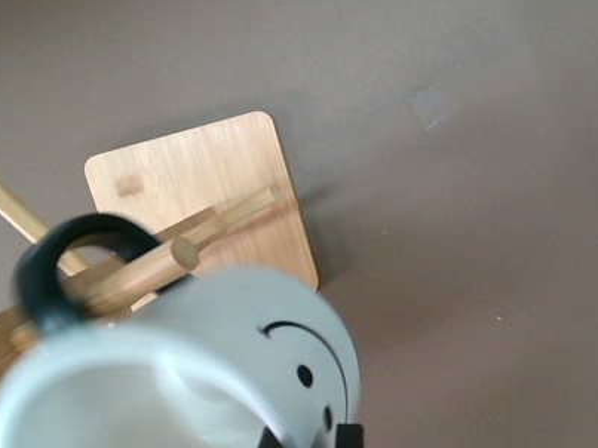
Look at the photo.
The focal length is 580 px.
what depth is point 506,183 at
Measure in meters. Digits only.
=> 0.467
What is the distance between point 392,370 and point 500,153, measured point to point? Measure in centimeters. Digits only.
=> 20.8
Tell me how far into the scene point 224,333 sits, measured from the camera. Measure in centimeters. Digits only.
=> 15.5
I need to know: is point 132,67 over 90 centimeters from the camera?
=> nope
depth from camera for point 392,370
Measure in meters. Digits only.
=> 0.498
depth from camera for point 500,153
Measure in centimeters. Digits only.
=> 46.4
